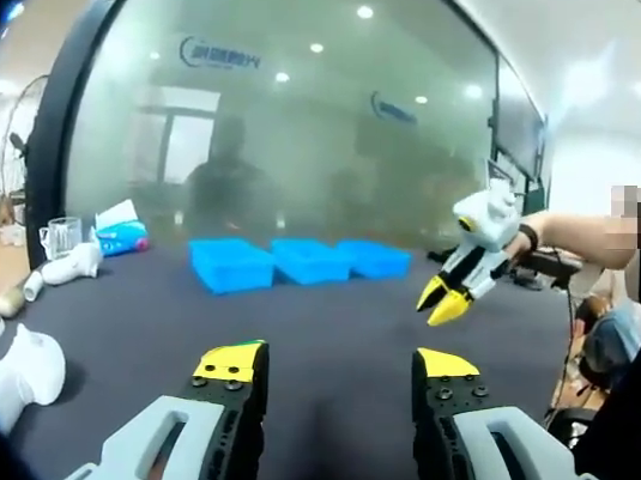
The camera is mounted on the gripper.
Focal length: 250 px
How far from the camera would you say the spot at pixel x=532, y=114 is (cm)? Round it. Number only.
73
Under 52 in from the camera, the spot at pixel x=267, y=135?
Yep
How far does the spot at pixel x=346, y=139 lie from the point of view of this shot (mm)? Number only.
766
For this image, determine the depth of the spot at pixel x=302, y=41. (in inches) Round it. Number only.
24
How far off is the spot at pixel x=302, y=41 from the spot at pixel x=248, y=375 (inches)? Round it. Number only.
34
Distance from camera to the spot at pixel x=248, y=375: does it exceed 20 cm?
Nope
